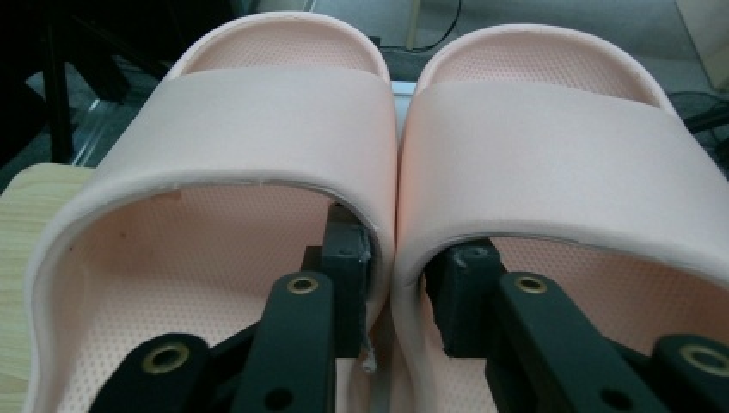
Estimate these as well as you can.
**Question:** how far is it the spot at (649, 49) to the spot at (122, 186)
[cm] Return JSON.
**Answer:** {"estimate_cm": 195.7}

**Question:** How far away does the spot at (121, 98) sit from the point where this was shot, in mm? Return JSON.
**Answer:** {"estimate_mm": 1404}

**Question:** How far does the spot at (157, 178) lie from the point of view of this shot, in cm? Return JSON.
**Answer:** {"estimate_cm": 8.0}

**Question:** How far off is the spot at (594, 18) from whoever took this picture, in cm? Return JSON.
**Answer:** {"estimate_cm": 157.8}

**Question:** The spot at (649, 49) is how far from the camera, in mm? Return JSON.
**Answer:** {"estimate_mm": 1492}

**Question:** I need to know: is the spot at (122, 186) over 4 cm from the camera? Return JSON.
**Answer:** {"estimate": true}

